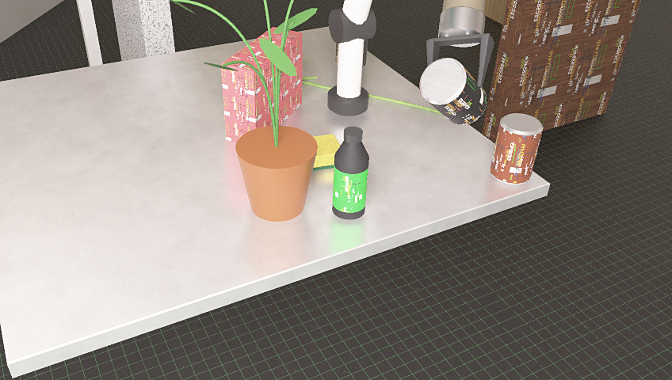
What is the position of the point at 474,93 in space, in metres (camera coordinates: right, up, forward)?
(0.211, 0.148, 0.990)

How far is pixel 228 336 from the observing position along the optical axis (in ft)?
6.816

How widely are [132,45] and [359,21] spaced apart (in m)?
1.454

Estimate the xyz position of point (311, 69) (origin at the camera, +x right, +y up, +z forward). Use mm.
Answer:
(-59, 286, 1536)

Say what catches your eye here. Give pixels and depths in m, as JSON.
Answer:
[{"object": "box", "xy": [250, 90], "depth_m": 1.173}]

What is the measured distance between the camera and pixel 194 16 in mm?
4324

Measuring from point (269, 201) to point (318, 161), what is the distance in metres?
0.180

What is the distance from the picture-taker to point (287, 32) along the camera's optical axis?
93.5 centimetres

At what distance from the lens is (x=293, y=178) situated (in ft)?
3.283

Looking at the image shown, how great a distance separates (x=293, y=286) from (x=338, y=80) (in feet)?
3.625

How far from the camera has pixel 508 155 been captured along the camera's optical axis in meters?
1.140

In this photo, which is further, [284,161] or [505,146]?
[505,146]

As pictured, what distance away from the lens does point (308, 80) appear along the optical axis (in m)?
1.487

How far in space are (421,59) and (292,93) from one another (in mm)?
2693

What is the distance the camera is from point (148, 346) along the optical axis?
203.4 cm

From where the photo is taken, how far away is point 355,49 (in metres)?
1.288

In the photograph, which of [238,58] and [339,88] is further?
[339,88]

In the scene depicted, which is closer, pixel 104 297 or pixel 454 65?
pixel 104 297
